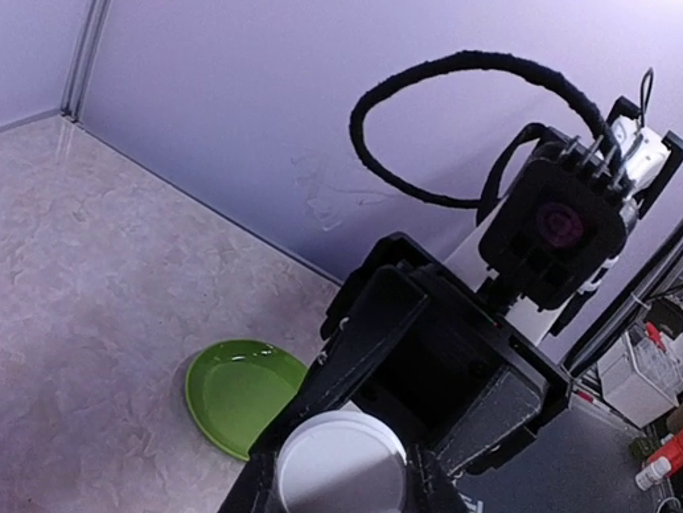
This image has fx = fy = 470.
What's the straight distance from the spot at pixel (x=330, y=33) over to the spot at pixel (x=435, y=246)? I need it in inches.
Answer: 14.0
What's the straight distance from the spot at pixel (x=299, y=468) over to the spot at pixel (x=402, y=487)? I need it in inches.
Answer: 0.8
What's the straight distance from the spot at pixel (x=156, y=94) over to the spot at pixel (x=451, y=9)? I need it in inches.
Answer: 19.5
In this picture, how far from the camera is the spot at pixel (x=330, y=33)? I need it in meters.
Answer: 0.613
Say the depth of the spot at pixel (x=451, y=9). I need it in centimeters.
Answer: 55.8
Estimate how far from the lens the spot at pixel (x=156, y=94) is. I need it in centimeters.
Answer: 72.2
